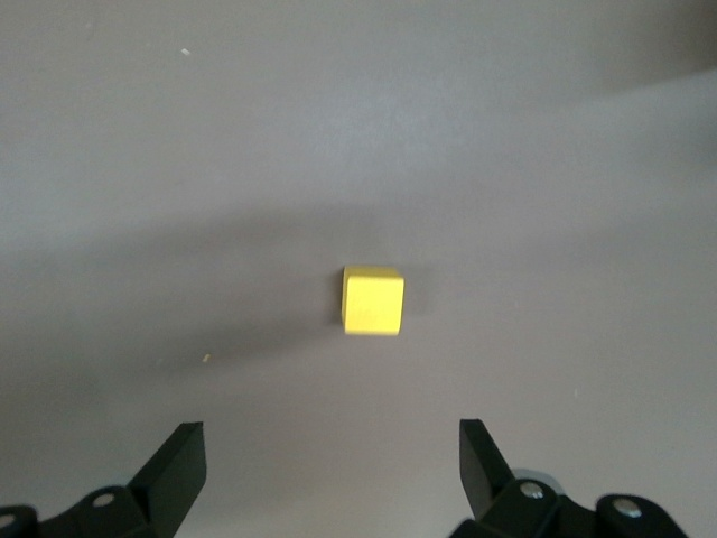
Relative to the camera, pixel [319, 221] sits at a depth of 39.8cm.
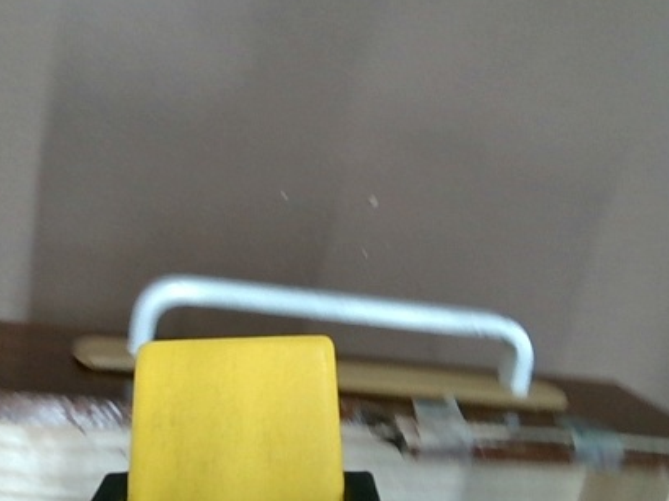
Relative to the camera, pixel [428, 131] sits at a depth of 38.9cm.
